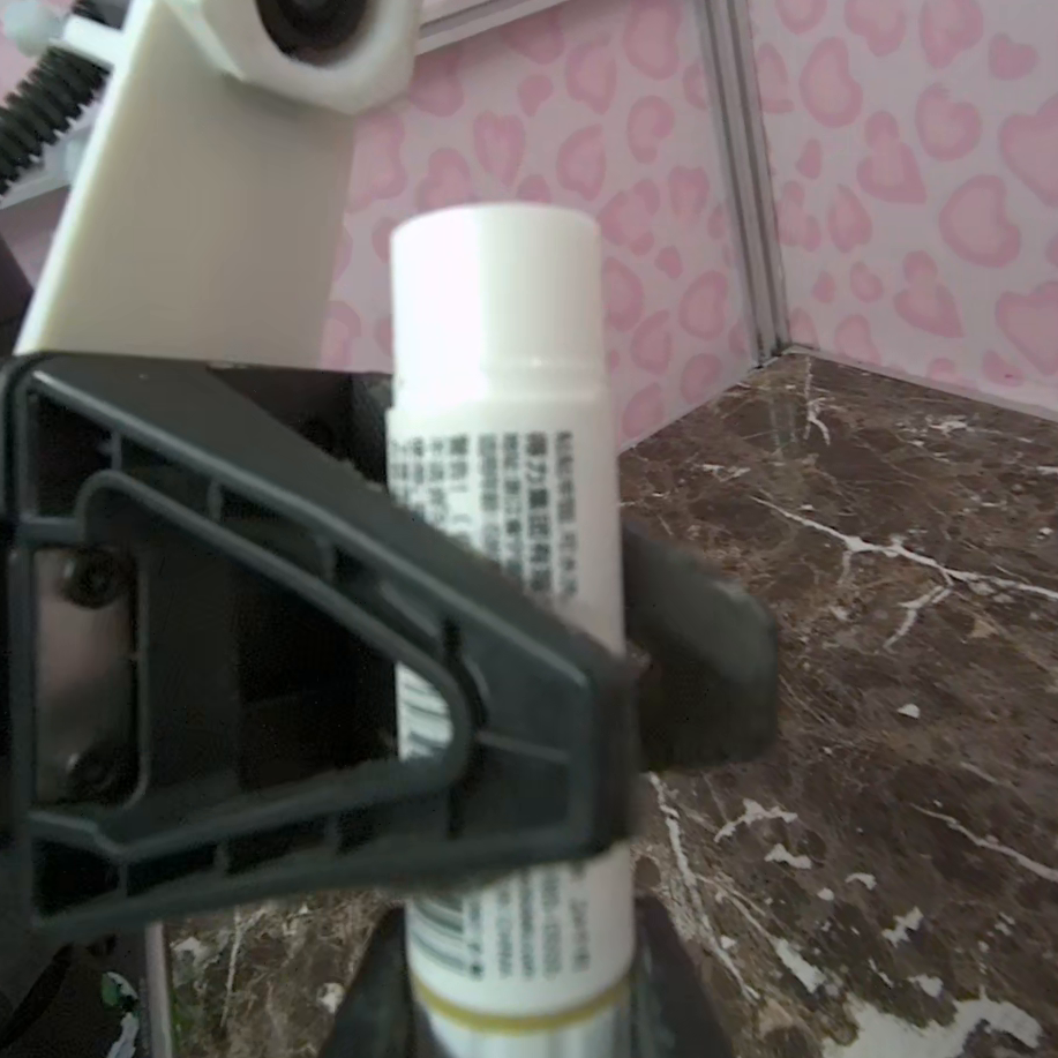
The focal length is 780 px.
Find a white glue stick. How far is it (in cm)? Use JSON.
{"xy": [500, 421], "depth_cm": 7.6}
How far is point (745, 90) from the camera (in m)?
0.776
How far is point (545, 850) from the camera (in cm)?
6.4
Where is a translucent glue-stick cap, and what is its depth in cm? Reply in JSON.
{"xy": [492, 268], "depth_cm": 7.7}
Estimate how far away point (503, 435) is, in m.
0.076
